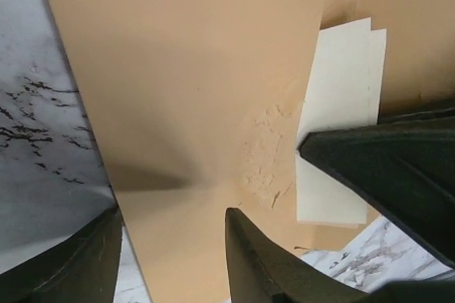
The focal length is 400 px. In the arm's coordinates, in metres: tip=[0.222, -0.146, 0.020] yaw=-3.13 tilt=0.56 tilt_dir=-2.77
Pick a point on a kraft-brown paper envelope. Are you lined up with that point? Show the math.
Kraft-brown paper envelope: pixel (187, 18)
Where the gripper would land: (156, 197)
Offset right in the picture ~ 0.013 m
Offset up in the picture ~ 0.069 m
Picture right, in the arm's axes = (cos(yaw), sin(yaw)) = (cos(-3.13), sin(-3.13)) = (-1.000, -0.012)
Picture up, in the arm's axes = (-sin(yaw), cos(yaw)) = (0.012, -1.000)
Move = offset right * picture right + offset up * picture up = 0.013 * (-1.000, -0.012) + 0.069 * (0.012, -1.000) = (-0.012, -0.069) m
Goal = tip + move = (0.222, -0.146) + (-0.012, -0.069) = (0.210, -0.215) m
Length of the move = sqrt((-0.012)**2 + (-0.069)**2) = 0.070 m
Lined up (within 0.02 m)? 0.070 >= 0.02, so no
